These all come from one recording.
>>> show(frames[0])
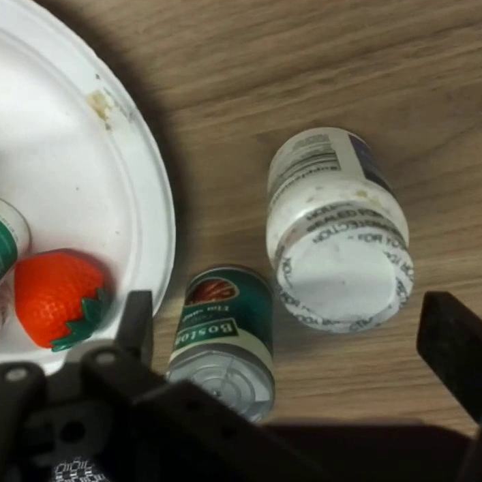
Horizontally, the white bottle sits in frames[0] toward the right.
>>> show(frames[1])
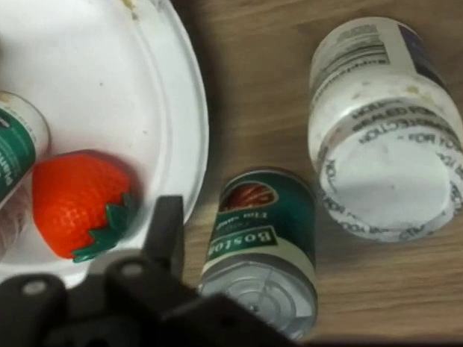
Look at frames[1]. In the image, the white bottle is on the right.
